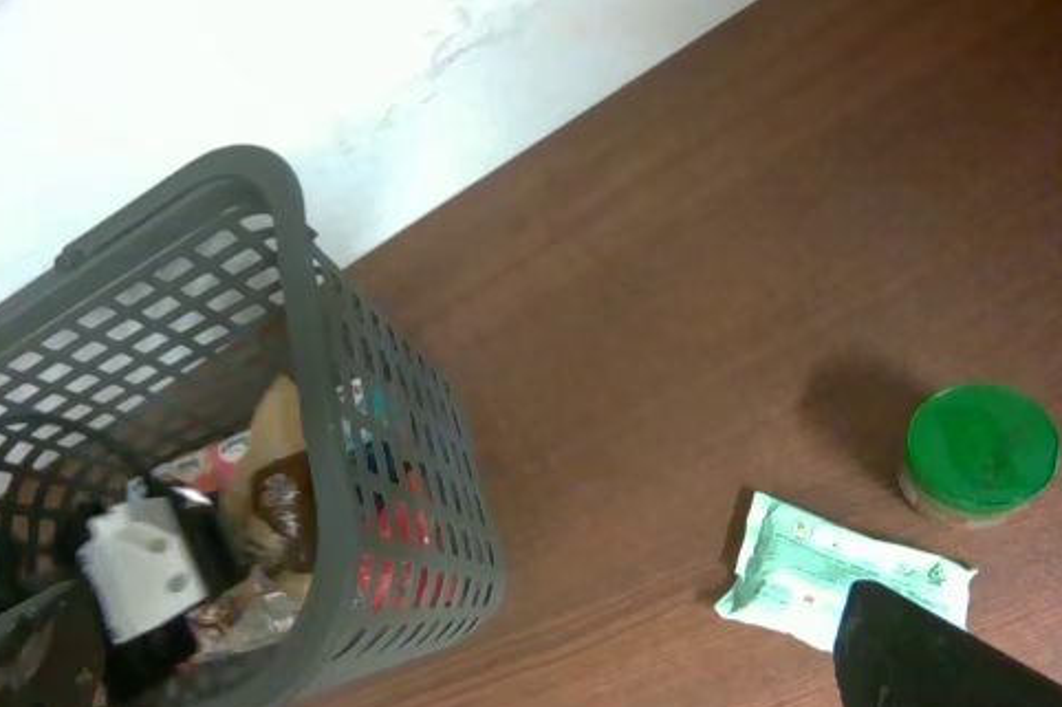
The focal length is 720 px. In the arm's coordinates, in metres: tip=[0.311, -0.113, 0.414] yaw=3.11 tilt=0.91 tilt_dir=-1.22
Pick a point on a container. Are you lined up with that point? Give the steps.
Container: at (981, 439)
Where the gripper would land if lowered vertically: (763, 645)
Error right in the image ≈ 0.127 m
Error up in the image ≈ 0.098 m
Image right, in the arm's axes = (cos(yaw), sin(yaw)) = (cos(3.11), sin(3.11)) = (-1.000, 0.032)
Image up, in the arm's axes = (-sin(yaw), cos(yaw)) = (-0.032, -1.000)
Move = error right × image right + error up × image up = 0.127 × (-1.000, 0.032) + 0.098 × (-0.032, -1.000) = (-0.130, -0.094) m
New position = tip + move = (0.311, -0.113) + (-0.130, -0.094) = (0.181, -0.207) m
Distance to move = √((-0.130)² + (-0.094)²) = 0.160 m
Lined up (within 0.02 m)? 0.160 ≥ 0.02, so no
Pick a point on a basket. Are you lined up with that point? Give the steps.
Basket: at (194, 302)
Where the gripper would land if lowered vertically: (763, 645)
Error right in the image ≈ -0.323 m
Error up in the image ≈ 0.216 m
Image right, in the arm's axes = (cos(yaw), sin(yaw)) = (cos(3.11), sin(3.11)) = (-1.000, 0.032)
Image up, in the arm's axes = (-sin(yaw), cos(yaw)) = (-0.032, -1.000)
Move = error right × image right + error up × image up = -0.323 × (-1.000, 0.032) + 0.216 × (-0.032, -1.000) = (0.316, -0.226) m
New position = tip + move = (0.311, -0.113) + (0.316, -0.226) = (0.627, -0.339) m
Distance to move = √(0.316² + (-0.226)²) = 0.388 m
Lined up (within 0.02 m)? 0.388 ≥ 0.02, so no
